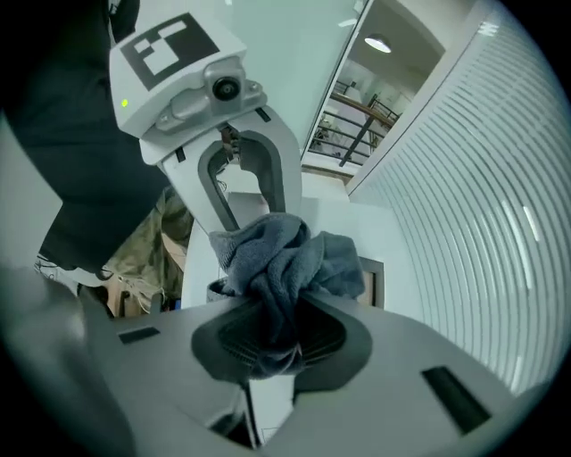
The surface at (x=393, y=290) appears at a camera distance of 15.4 cm.
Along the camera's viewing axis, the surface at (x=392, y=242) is 18.7 cm out.
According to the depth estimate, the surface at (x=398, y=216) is 34.5 cm from the camera.
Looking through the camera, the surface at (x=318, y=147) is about 181.8 cm away.
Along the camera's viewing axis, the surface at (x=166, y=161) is 7.3 cm out.
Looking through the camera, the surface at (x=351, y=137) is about 143.5 cm away.
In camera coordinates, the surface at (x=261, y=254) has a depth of 10.1 cm.
